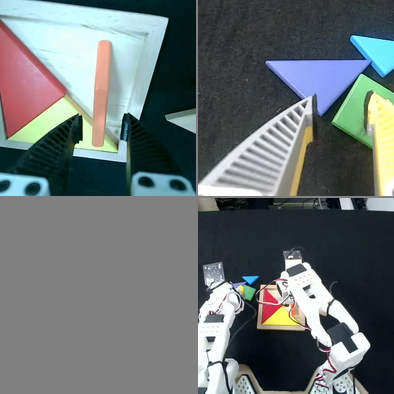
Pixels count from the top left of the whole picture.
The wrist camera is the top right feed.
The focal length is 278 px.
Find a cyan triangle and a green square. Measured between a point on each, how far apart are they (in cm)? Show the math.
Cyan triangle: pixel (387, 53), depth ≈ 18.2 cm
Green square: pixel (353, 108), depth ≈ 16.4 cm
Gap in the image plane ≈ 4.1 cm
Depth gap = 18.2 - 16.4 = 1.8 cm
Straight-line distance = √(gap in the image plane² + depth gap²) = √(4.1² + 1.8²) = 4.5 cm
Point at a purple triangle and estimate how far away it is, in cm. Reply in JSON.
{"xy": [320, 76], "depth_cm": 17.0}
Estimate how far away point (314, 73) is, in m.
0.171
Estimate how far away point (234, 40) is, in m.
0.182
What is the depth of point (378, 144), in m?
0.103
